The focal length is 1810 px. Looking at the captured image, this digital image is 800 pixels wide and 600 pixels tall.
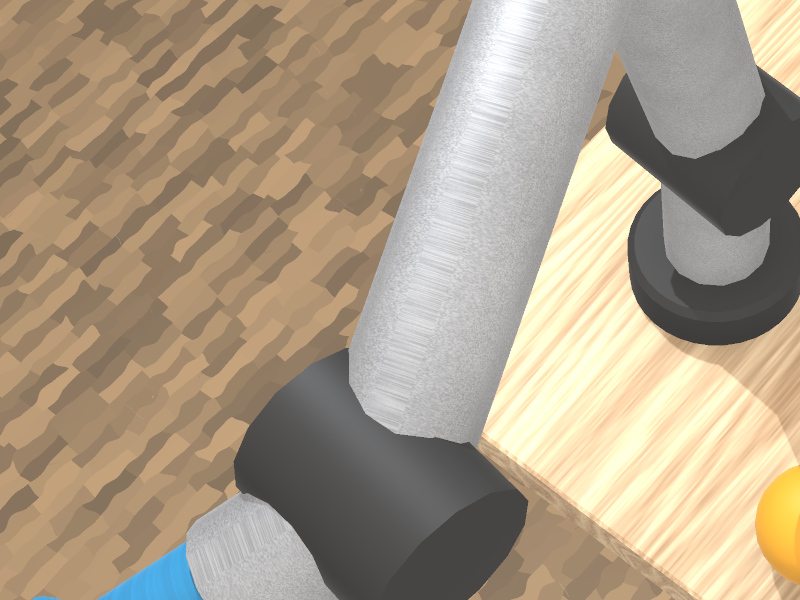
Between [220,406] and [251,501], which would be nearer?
[251,501]

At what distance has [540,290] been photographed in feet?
3.416

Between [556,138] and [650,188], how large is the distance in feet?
1.378

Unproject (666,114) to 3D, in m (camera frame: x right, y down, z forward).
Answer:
(0.124, -0.086, 0.837)

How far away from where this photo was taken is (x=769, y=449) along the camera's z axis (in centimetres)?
97.1

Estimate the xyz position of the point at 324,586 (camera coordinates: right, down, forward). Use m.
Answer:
(-0.027, 0.104, 0.653)

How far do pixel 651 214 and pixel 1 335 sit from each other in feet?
4.005

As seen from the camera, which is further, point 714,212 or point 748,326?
point 748,326

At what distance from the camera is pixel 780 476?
0.913 m

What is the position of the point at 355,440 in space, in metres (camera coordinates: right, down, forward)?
(-0.016, 0.050, 0.638)

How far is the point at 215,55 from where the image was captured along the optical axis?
2.230m

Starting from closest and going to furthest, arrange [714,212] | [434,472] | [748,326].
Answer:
[434,472] < [714,212] < [748,326]

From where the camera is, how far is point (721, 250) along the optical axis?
3.126 ft

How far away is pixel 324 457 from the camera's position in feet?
2.095

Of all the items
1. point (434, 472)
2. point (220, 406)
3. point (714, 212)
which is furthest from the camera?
point (220, 406)

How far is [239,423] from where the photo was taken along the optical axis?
1969mm

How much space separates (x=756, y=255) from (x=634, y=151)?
11.2cm

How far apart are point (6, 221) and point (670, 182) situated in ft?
4.575

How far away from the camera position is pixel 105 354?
204.0cm

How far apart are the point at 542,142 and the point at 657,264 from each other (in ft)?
1.183

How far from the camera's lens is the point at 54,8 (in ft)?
7.576
